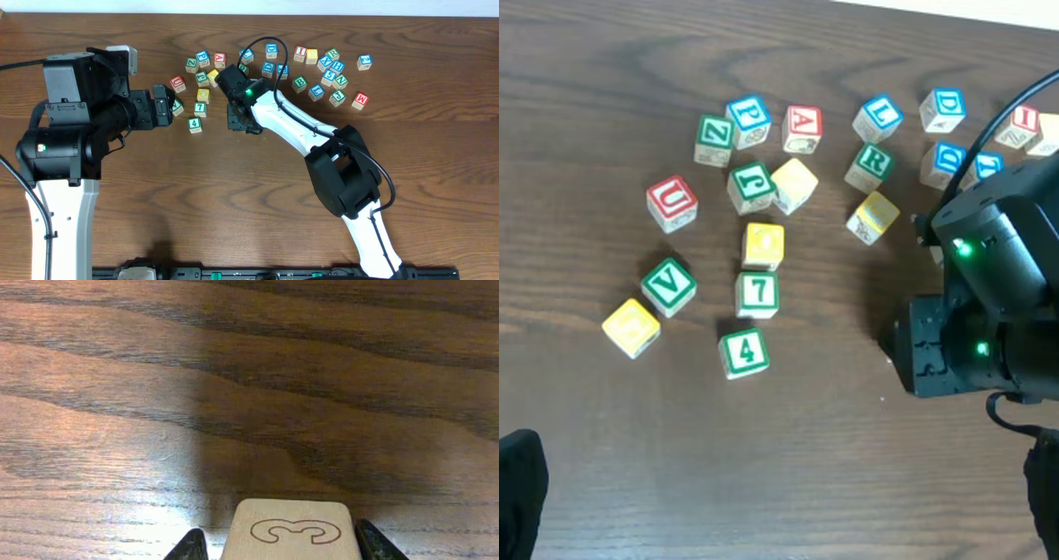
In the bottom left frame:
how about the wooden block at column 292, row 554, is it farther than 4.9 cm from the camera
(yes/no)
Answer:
Yes
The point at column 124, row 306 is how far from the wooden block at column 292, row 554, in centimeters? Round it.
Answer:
7 cm
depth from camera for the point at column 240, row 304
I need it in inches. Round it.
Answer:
4 in
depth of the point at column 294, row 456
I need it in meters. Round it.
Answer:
0.10 m
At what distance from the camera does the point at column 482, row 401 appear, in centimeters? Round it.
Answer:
9 cm
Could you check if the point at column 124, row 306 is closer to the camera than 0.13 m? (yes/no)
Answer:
Yes
